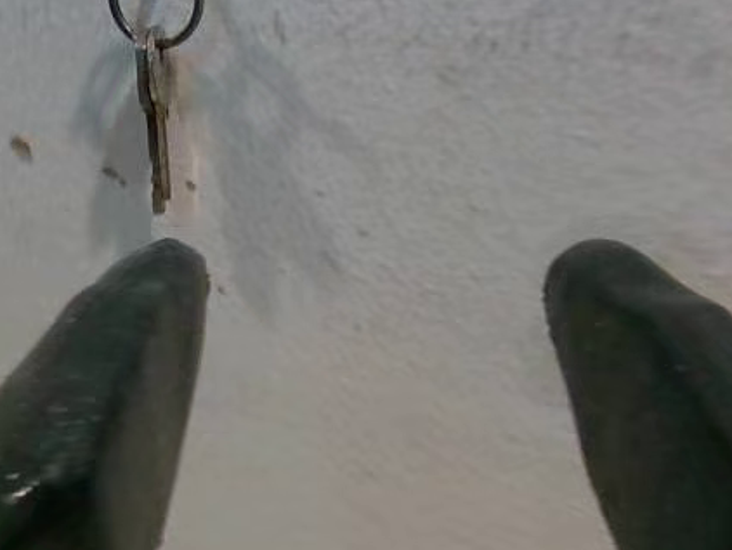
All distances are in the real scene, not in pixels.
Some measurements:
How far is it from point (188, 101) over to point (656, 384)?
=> 6.7 inches.
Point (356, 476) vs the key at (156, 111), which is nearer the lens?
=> The key at (156, 111).
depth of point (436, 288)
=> 8.1 inches.
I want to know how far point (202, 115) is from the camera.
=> 8.2 inches.
